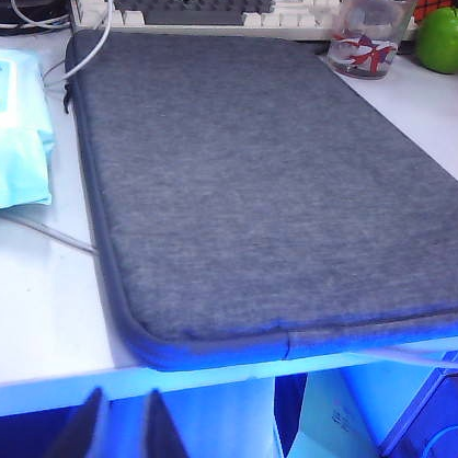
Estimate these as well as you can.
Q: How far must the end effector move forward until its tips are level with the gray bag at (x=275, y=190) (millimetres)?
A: 228 millimetres along the approach axis.
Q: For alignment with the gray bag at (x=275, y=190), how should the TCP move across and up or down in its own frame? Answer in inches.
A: The gripper should go 2.9 inches to the right and 3.0 inches down.
